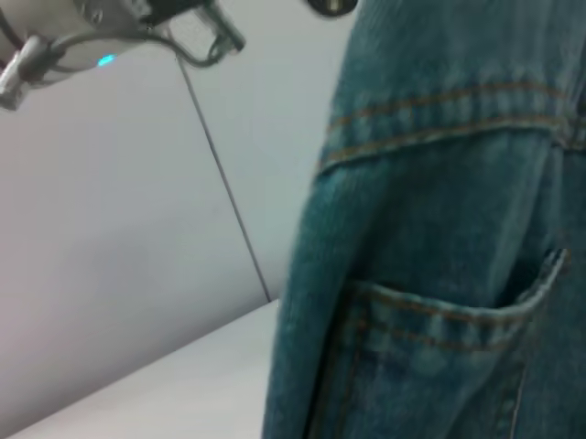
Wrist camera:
Input: Distance of the point at column 181, row 407 from the lens? Tell me briefly.
Output: Approximately 51.4 cm.
Input: how far away is the point at column 296, row 77 from the camera in this shot
Answer in a sentence.
Output: It's about 67.7 cm away.
Input: Has the point at column 139, row 144 got more than 130 cm of space between it and the camera?
Output: no
Input: Find the depth of the point at column 309, row 152. Tell me briefly.
Output: Close to 69.8 cm.
Input: From this vantage point, how far off is the point at column 259, row 74? Tell me briefly.
Output: Maybe 65.8 cm.
Input: I'd like the distance from the camera to the point at column 241, row 231. Tell me briefly.
Output: Close to 67.1 cm.
Input: How far are the point at column 241, row 231 and the point at column 309, row 152 from each other? Tell me briefly.
Output: Somewhere around 13.3 cm.
